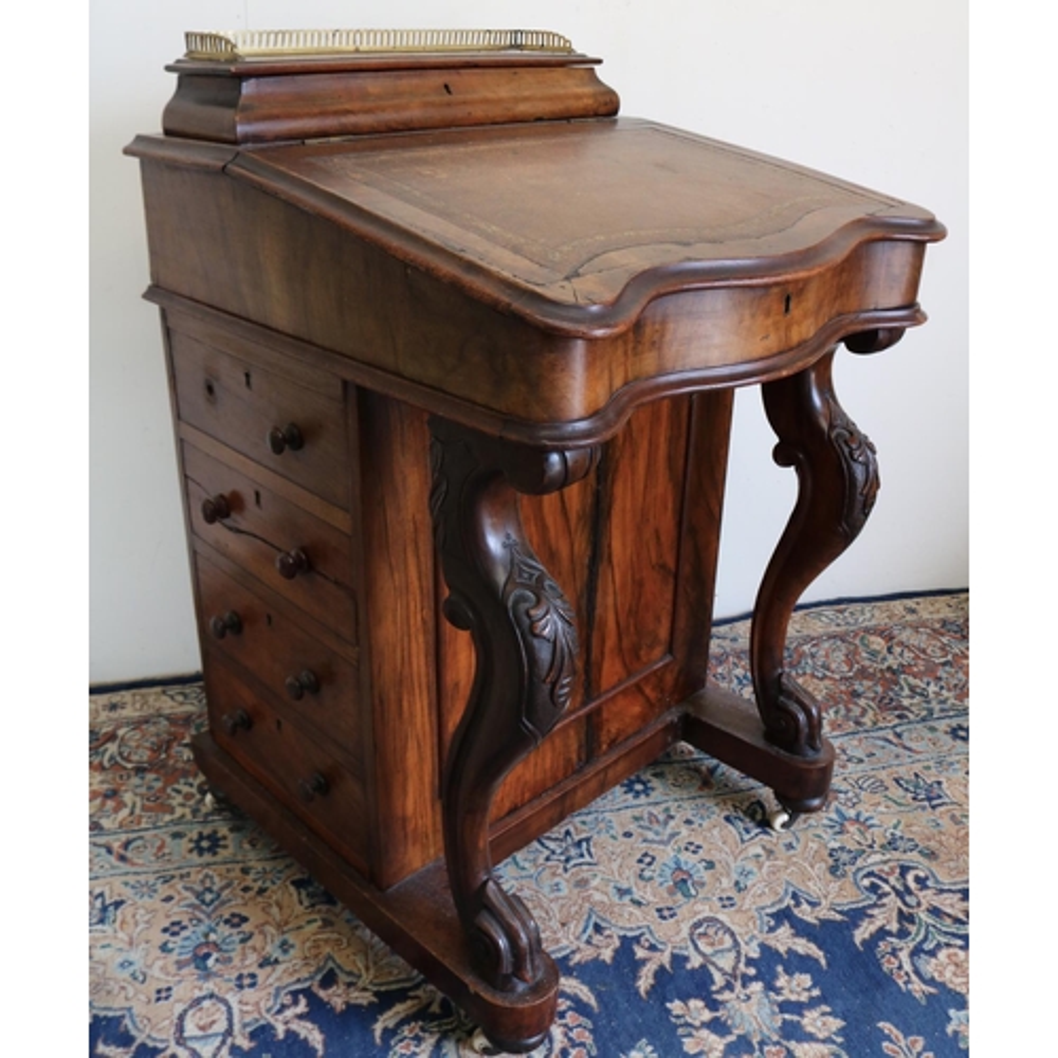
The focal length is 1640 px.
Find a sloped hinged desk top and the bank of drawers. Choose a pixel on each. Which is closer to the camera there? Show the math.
Sloped hinged desk top: at (551, 252), depth ≈ 133.3 cm
Bank of drawers: at (276, 576), depth ≈ 170.4 cm
Compare the depths: 133.3 < 170.4
Closer to the camera: sloped hinged desk top
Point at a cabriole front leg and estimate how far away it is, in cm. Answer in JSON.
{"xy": [502, 678], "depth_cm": 145.1}
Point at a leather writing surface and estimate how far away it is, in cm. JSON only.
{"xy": [587, 202], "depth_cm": 145.4}
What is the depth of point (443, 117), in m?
1.636
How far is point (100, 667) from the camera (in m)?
2.214
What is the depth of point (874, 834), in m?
1.926
